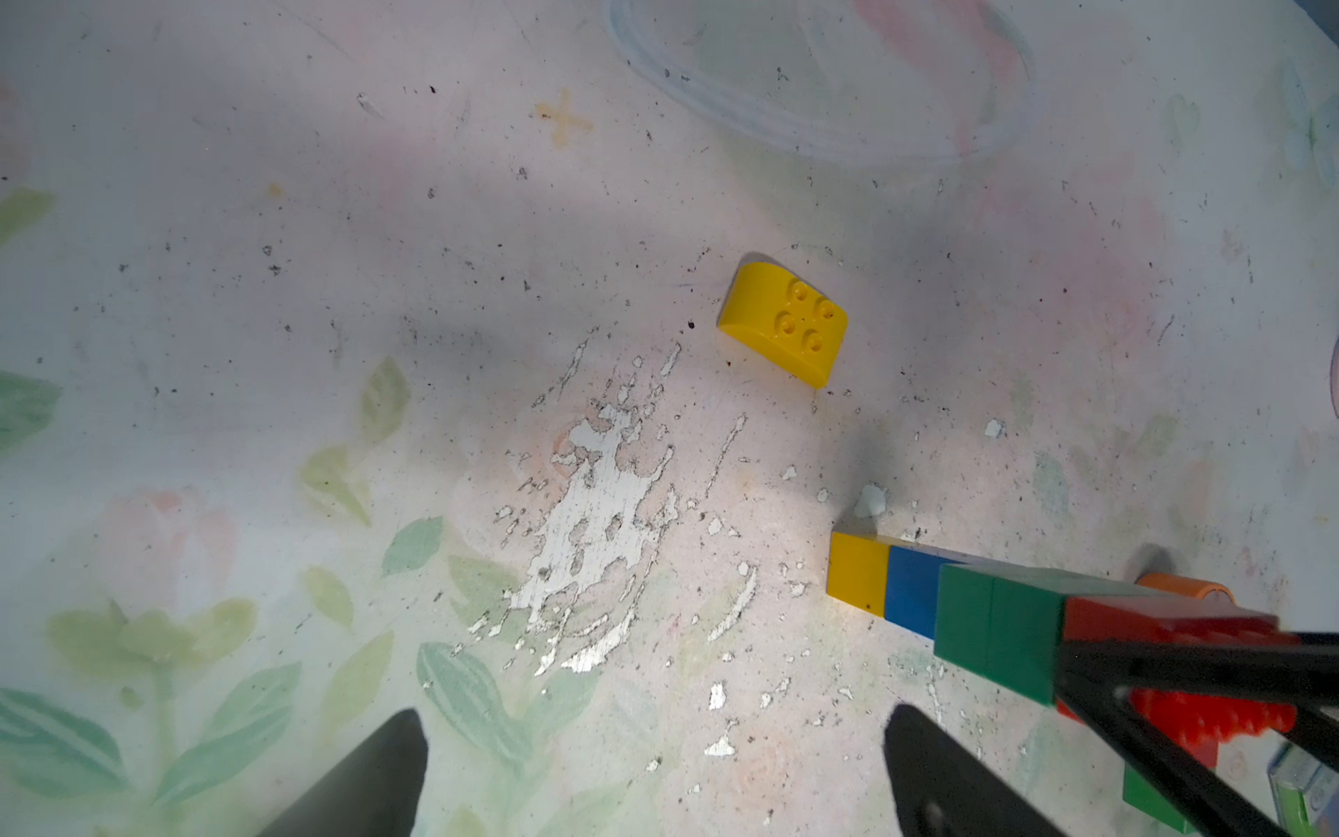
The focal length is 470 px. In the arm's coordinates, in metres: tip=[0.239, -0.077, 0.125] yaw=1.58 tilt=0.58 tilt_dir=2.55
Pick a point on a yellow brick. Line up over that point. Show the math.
Yellow brick: at (778, 315)
Spot straight below the gripper: (563, 573)
Offset right in the picture ≈ 0.093 m
Offset up in the picture ≈ 0.106 m
Picture right, in the arm's axes = (cos(yaw), sin(yaw)) = (cos(1.58), sin(1.58)) = (-0.009, 1.000)
Picture up, in the arm's axes = (-sin(yaw), cos(yaw)) = (-1.000, -0.009)
Move = offset right * picture right + offset up * picture up = 0.093 * (-0.009, 1.000) + 0.106 * (-1.000, -0.009) = (-0.107, 0.092) m
Goal = tip + move = (0.239, -0.077) + (-0.107, 0.092) = (0.132, 0.015) m
Length of the move = sqrt((-0.107)^2 + 0.092^2) = 0.141 m
Lined up already (within 0.02 m)? 0.141 >= 0.02, so no
